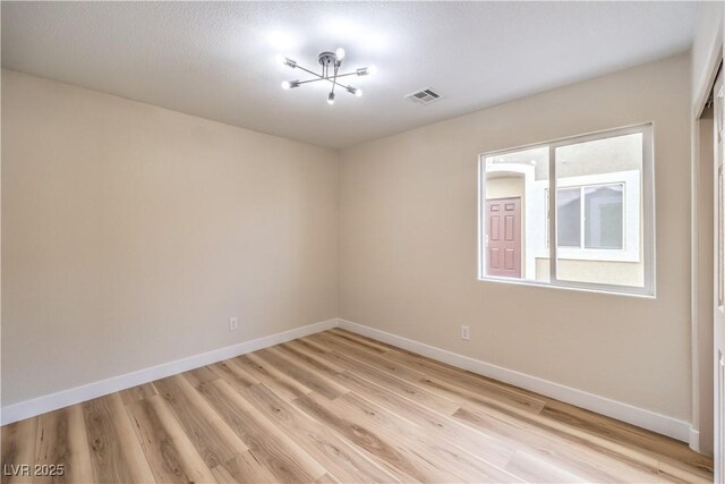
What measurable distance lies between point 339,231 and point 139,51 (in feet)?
9.52

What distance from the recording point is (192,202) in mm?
3037

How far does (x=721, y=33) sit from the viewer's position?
1176 millimetres

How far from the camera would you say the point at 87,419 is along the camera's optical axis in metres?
2.19

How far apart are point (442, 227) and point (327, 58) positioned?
193 cm

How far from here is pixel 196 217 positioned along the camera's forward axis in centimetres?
307

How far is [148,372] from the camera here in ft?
9.05

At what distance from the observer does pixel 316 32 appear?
1.79 metres

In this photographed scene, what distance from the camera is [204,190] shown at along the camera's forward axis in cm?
312

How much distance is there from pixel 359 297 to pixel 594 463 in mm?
2779

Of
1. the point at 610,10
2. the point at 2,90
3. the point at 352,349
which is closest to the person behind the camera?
the point at 610,10

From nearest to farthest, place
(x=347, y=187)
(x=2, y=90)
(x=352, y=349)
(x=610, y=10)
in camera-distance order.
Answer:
(x=610, y=10) → (x=2, y=90) → (x=352, y=349) → (x=347, y=187)

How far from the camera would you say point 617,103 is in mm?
2205

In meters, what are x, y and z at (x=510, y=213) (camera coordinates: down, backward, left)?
(-0.28, -3.05, -1.49)

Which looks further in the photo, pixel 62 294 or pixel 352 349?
pixel 352 349

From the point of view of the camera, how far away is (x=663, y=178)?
6.69 feet

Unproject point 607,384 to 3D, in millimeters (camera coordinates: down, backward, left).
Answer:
(1047, -2227, -1799)

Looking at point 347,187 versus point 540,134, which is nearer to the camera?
point 540,134

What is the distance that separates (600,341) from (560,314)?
305mm

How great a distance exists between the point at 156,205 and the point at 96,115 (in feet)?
2.71

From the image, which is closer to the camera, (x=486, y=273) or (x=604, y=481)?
(x=604, y=481)

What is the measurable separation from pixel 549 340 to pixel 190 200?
3521mm

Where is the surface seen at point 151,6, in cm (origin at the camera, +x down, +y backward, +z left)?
(-123, -159, 111)
